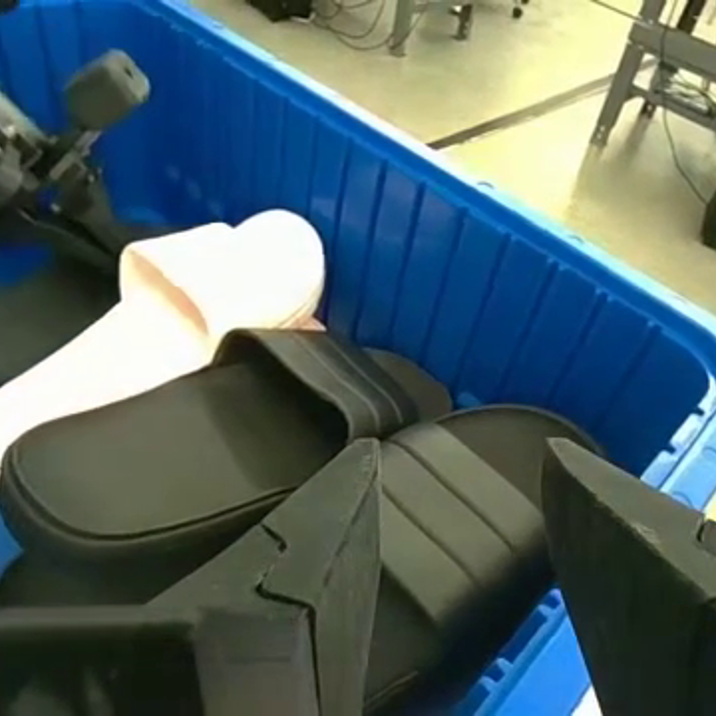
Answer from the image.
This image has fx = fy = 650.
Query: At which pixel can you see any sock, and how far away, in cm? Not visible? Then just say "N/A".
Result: N/A
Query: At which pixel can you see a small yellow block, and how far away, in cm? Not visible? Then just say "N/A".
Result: N/A
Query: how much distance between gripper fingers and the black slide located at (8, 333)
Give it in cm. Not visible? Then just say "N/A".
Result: ~43.3 centimeters
